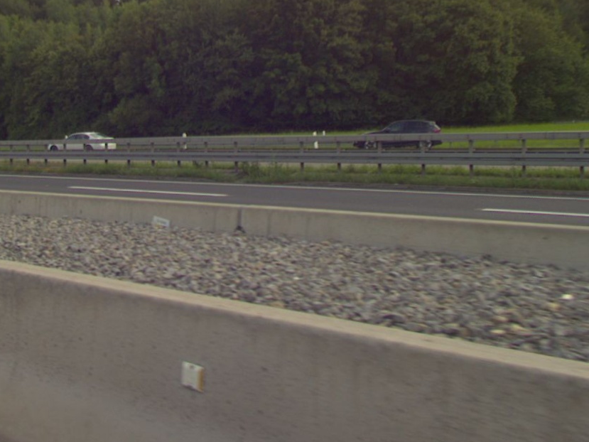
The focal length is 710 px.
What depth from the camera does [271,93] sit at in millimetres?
68107

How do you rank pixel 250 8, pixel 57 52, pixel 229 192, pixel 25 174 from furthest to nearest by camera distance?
pixel 57 52
pixel 250 8
pixel 25 174
pixel 229 192

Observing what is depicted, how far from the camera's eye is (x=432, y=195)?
703 inches

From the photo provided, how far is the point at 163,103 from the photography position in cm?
6380

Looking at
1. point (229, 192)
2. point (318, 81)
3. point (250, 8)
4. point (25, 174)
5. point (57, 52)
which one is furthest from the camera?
point (57, 52)

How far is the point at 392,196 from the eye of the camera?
58.5 feet

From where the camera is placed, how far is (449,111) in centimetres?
6751

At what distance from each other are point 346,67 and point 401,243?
198ft

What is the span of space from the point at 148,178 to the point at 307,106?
43.2m

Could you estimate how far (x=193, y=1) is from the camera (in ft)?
247

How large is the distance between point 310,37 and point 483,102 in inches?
615

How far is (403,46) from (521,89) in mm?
17068

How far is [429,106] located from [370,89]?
635 centimetres

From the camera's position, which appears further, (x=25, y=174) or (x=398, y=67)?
(x=398, y=67)

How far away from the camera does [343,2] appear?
67672 mm

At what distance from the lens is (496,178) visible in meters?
20.0

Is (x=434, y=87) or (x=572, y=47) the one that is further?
(x=572, y=47)

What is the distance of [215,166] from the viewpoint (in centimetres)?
2624

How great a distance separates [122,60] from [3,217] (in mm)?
62187

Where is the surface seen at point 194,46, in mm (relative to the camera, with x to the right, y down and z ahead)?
(-9285, -15788, 64767)

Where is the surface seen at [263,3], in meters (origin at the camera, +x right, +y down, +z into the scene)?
(-2.86, -19.81, 65.73)

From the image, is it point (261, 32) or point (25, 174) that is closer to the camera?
point (25, 174)

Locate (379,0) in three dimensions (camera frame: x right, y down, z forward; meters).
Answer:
(7.71, -19.61, 65.37)
